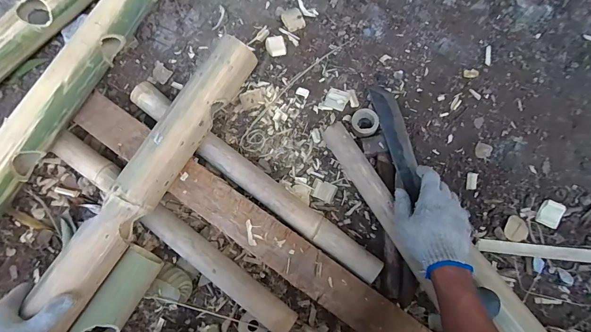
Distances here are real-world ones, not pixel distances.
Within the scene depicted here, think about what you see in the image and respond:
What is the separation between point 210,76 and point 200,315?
39.4 centimetres

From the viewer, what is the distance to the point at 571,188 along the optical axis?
23.95 inches

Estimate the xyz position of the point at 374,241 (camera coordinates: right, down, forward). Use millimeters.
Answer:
(136, 130, 589)

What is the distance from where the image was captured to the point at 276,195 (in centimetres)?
56.7

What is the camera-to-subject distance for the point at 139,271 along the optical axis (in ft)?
1.765

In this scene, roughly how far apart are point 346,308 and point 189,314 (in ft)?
0.865

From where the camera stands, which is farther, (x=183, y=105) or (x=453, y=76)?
(x=453, y=76)

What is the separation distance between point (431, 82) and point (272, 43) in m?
0.309

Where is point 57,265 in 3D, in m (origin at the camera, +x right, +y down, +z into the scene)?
(-0.336, 0.140, 0.481)

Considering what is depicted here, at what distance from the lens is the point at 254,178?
22.59 inches

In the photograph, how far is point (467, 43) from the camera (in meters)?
0.643

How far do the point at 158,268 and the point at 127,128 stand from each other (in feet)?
0.802

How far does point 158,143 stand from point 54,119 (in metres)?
0.188

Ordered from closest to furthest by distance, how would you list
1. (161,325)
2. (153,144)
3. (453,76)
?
(153,144) → (161,325) → (453,76)

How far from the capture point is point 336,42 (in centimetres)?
66.7

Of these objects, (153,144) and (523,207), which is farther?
(523,207)

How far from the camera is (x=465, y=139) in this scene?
62.3 cm

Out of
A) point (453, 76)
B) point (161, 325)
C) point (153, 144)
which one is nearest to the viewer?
point (153, 144)

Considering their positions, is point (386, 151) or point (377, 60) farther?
point (377, 60)

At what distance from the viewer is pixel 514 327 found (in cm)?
50.7

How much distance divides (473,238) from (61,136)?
73.5cm

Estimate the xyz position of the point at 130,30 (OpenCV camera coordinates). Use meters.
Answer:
(-0.289, -0.237, 0.596)

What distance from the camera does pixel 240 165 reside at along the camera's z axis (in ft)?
1.894
